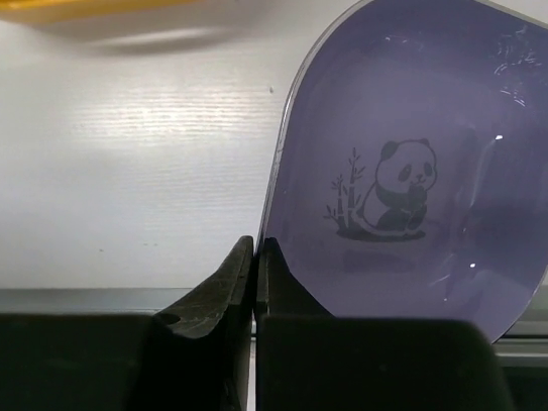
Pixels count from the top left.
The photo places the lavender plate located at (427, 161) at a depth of 0.186 m.
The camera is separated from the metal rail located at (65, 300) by 0.308 m.
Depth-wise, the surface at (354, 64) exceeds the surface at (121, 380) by 0.129 m.
